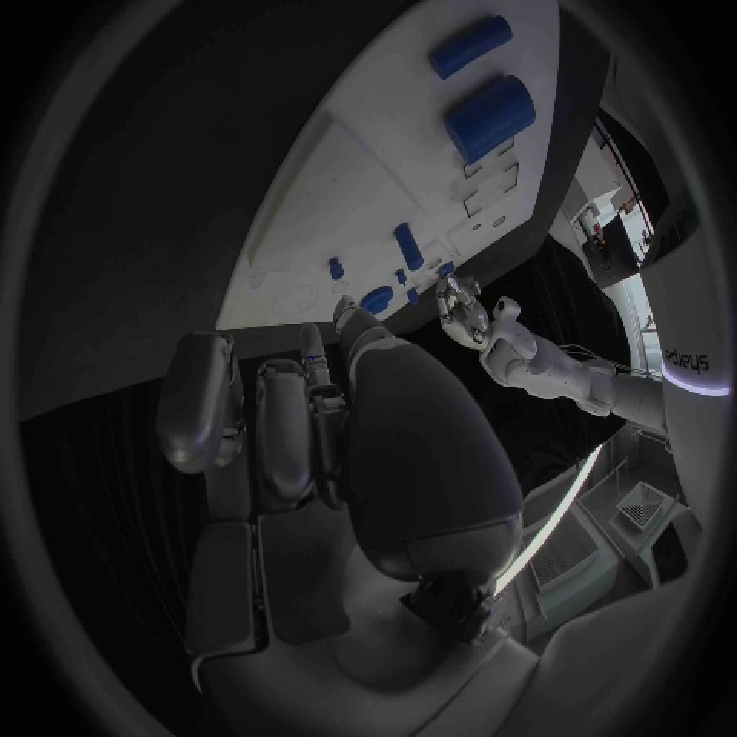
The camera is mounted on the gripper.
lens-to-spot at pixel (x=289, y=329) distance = 32.5 cm
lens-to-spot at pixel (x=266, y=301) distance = 21.7 cm
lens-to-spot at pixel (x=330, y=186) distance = 11.4 cm
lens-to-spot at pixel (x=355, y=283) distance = 28.0 cm
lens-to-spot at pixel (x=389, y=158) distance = 12.3 cm
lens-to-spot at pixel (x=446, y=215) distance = 21.4 cm
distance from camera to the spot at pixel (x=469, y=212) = 18.4 cm
